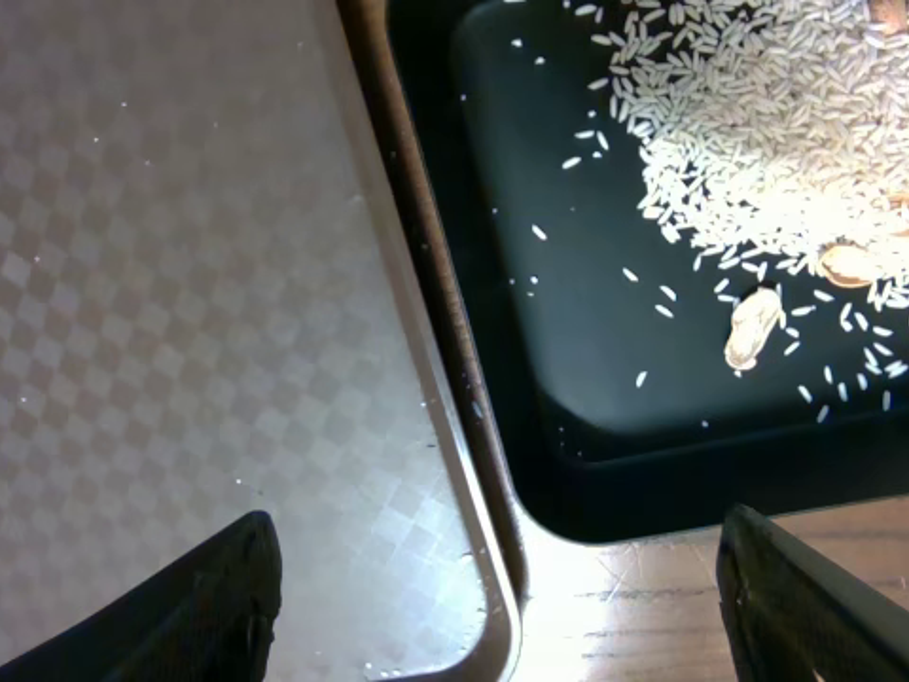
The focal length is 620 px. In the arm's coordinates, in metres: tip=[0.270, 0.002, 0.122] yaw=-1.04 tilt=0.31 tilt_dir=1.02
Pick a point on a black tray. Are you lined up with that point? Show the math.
Black tray: at (633, 457)
Going straight down, the gripper lands at: (542, 379)
Gap right in the picture ~ 0.034 m
Gap up in the picture ~ -0.028 m
Picture right, in the arm's axes = (cos(yaw), sin(yaw)) = (cos(-1.04), sin(-1.04)) = (0.506, -0.862)
Picture up, in the arm's axes = (-sin(yaw), cos(yaw)) = (0.862, 0.506)
Move = gap right * picture right + gap up * picture up = 0.034 * (0.506, -0.862) + (-0.028) * (0.862, 0.506) = (-0.007, -0.043) m
Goal = tip + move = (0.270, 0.002) + (-0.007, -0.043) = (0.263, -0.041) m
Length of the move = sqrt((-0.007)**2 + (-0.043)**2) = 0.044 m
Lined up (within 0.02 m)? 0.044 >= 0.02, so no
